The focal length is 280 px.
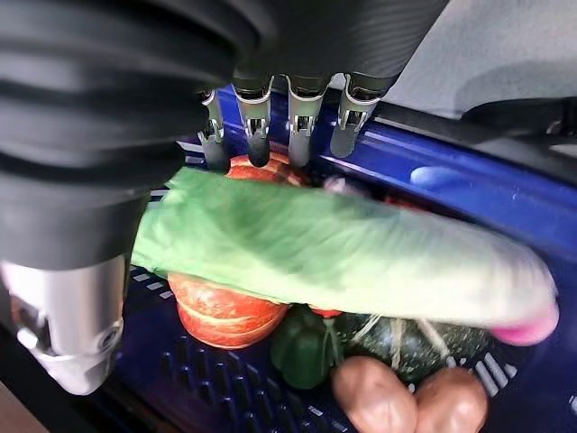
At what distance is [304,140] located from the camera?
14.6 cm

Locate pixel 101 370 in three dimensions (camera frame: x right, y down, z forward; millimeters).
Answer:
(-44, 35, 73)

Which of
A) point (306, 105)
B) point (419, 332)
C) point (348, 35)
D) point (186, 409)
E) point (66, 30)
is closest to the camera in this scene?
point (66, 30)

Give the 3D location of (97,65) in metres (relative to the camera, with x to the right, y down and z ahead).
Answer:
(-0.023, -0.021, 0.037)

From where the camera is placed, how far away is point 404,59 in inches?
3.24

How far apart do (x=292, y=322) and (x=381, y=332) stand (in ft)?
0.366

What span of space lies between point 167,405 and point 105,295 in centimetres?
26.7

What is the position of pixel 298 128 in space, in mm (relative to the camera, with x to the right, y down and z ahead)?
(12, -49, 139)

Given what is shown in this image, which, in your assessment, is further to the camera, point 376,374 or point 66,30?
point 376,374

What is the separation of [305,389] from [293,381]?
1.8 centimetres

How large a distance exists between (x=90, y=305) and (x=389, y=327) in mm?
352

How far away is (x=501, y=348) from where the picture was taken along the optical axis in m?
0.322

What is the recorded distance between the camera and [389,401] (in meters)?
0.310

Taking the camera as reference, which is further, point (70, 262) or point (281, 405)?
point (281, 405)

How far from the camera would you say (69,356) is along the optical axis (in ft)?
0.205

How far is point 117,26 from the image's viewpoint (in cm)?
3.6

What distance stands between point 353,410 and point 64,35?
37.5cm

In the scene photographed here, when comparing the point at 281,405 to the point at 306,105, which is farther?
the point at 281,405

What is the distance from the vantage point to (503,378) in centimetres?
31.1

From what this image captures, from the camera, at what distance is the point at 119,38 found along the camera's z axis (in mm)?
37

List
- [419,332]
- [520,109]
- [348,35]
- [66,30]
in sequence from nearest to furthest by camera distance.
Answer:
[66,30], [348,35], [520,109], [419,332]

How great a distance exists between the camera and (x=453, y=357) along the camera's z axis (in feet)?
1.115
